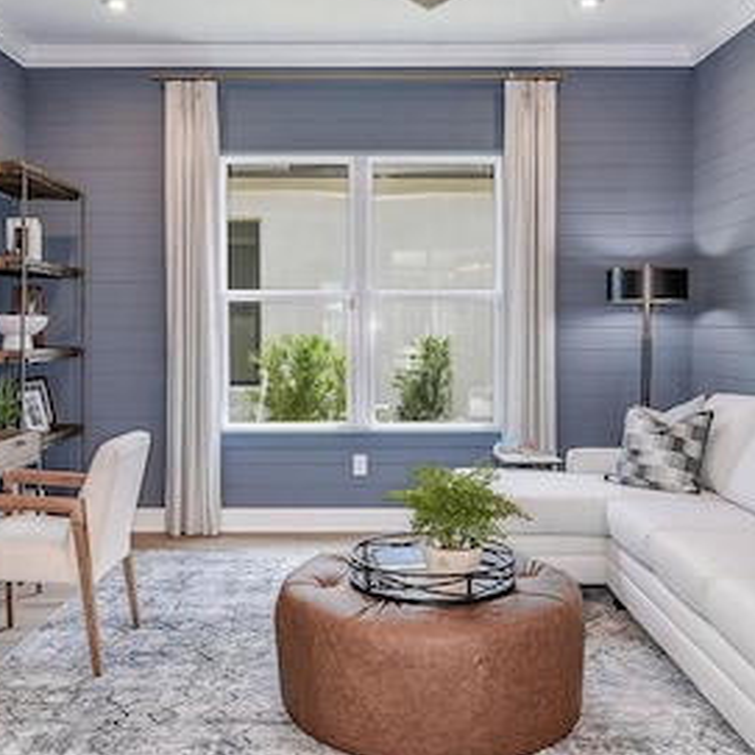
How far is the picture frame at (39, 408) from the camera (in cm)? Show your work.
Edge pixels: (34, 378), (39, 432)
True size ≈ 30.0 cm
Size in pixels = √((39 - 34)² + (432 - 378)²) = 54 px
Focal length ≈ 990 px
Depth = focal length × true size / size in pixels = 990 × 30.0 / 54 = 550.0 cm
